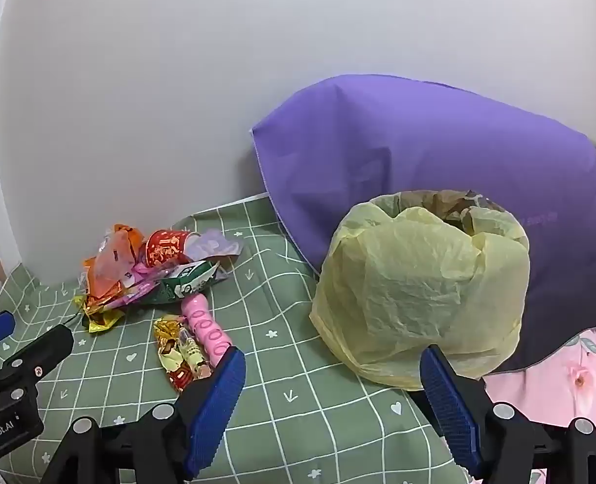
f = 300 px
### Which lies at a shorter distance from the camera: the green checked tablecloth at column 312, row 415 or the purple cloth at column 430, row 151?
the green checked tablecloth

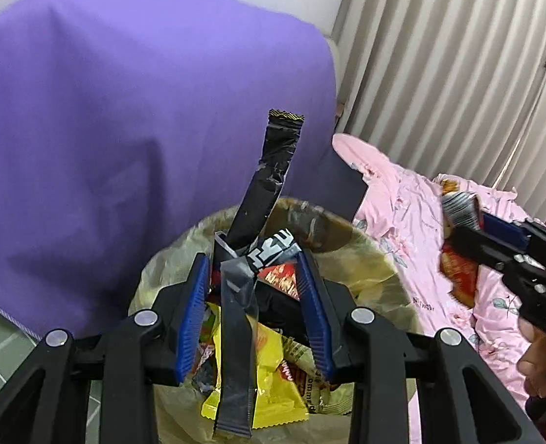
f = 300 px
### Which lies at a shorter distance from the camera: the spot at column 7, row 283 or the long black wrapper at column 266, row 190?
the long black wrapper at column 266, row 190

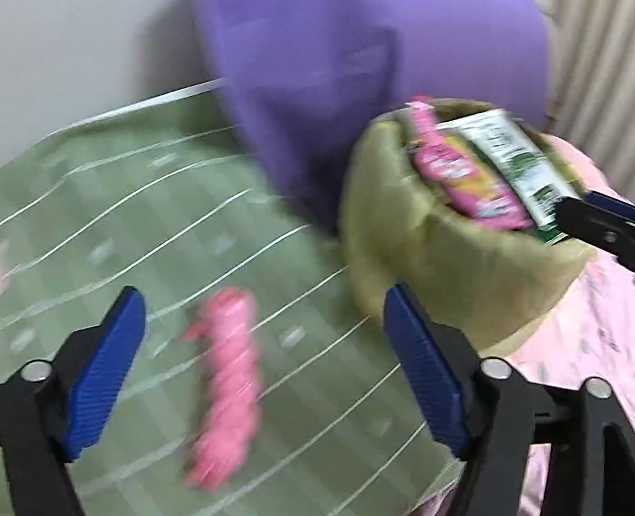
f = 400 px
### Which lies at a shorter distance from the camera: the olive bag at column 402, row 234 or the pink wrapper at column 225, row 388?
the pink wrapper

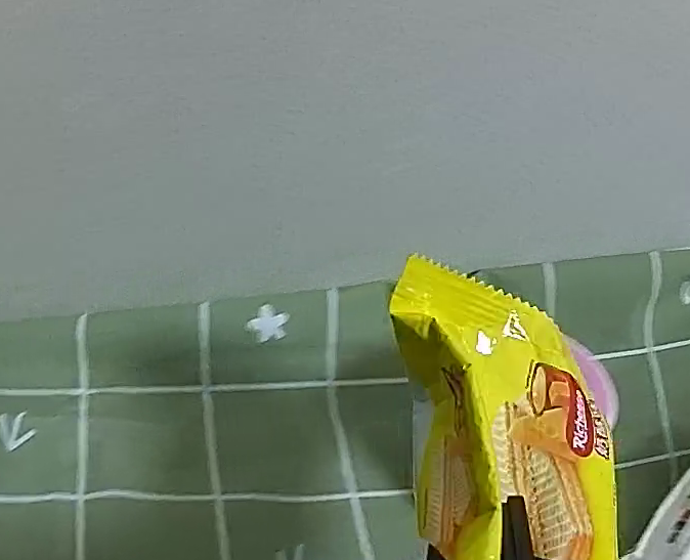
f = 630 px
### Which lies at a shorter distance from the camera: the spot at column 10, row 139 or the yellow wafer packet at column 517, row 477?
the yellow wafer packet at column 517, row 477

